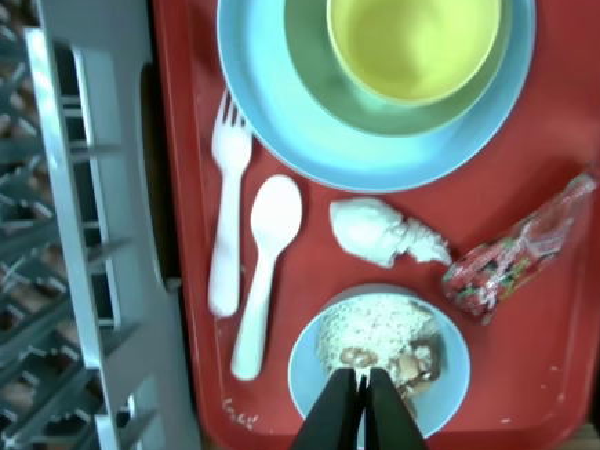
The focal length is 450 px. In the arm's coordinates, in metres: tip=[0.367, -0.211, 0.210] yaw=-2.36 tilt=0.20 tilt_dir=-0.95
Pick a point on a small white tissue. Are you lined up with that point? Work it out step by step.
Small white tissue: pixel (374, 233)
Spot straight below the gripper: (352, 208)
Gap right in the image ≈ 0.013 m
Gap up in the image ≈ -0.016 m
Image right, in the arm's axes = (cos(yaw), sin(yaw)) = (cos(-2.36), sin(-2.36)) = (-0.710, -0.704)
Image up, in the arm's axes = (-sin(yaw), cos(yaw)) = (0.704, -0.710)
Move = gap right × image right + gap up × image up = 0.013 × (-0.710, -0.704) + (-0.016) × (0.704, -0.710) = (-0.020, 0.002) m
Goal = tip + move = (0.367, -0.211) + (-0.020, 0.002) = (0.347, -0.209) m
Length of the move = √((-0.020)² + 0.002²) = 0.02010 m
Lined up (within 0.02 m)? 0.02010 ≥ 0.02, so no
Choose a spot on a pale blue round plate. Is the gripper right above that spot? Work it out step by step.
Pale blue round plate: pixel (359, 162)
Spot straight below the gripper: (352, 208)
Gap right in the image ≈ 0.004 m
Gap up in the image ≈ 0.027 m
Image right, in the arm's axes = (cos(yaw), sin(yaw)) = (cos(-2.36), sin(-2.36)) = (-0.710, -0.704)
Image up, in the arm's axes = (-sin(yaw), cos(yaw)) = (0.704, -0.710)
Move = gap right × image right + gap up × image up = 0.004 × (-0.710, -0.704) + 0.027 × (0.704, -0.710) = (0.016, -0.022) m
Goal = tip + move = (0.367, -0.211) + (0.016, -0.022) = (0.383, -0.233) m
Length of the move = √(0.016² + (-0.022)²) = 0.027 m
Lined up (within 0.02 m)? 0.027 ≥ 0.02, so no
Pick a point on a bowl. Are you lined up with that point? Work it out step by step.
Bowl: pixel (439, 402)
Spot straight below the gripper: (352, 208)
Gap right in the image ≈ 0.062 m
Gap up in the image ≈ -0.139 m
Image right, in the arm's axes = (cos(yaw), sin(yaw)) = (cos(-2.36), sin(-2.36)) = (-0.710, -0.704)
Image up, in the arm's axes = (-sin(yaw), cos(yaw)) = (0.704, -0.710)
Move = gap right × image right + gap up × image up = 0.062 × (-0.710, -0.704) + (-0.139) × (0.704, -0.710) = (-0.142, 0.055) m
Goal = tip + move = (0.367, -0.211) + (-0.142, 0.055) = (0.225, -0.156) m
Length of the move = √((-0.142)² + 0.055²) = 0.152 m
Lined up (within 0.02 m)? 0.152 ≥ 0.02, so no
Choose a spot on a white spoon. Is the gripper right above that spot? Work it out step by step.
White spoon: pixel (276, 213)
Spot straight below the gripper: (352, 208)
Gap right in the image ≈ -0.052 m
Gap up in the image ≈ -0.008 m
Image right, in the arm's axes = (cos(yaw), sin(yaw)) = (cos(-2.36), sin(-2.36)) = (-0.710, -0.704)
Image up, in the arm's axes = (-sin(yaw), cos(yaw)) = (0.704, -0.710)
Move = gap right × image right + gap up × image up = -0.052 × (-0.710, -0.704) + (-0.008) × (0.704, -0.710) = (0.031, 0.042) m
Goal = tip + move = (0.367, -0.211) + (0.031, 0.042) = (0.398, -0.169) m
Length of the move = √(0.031² + 0.042²) = 0.052 m
Lined up (within 0.02 m)? 0.052 ≥ 0.02, so no
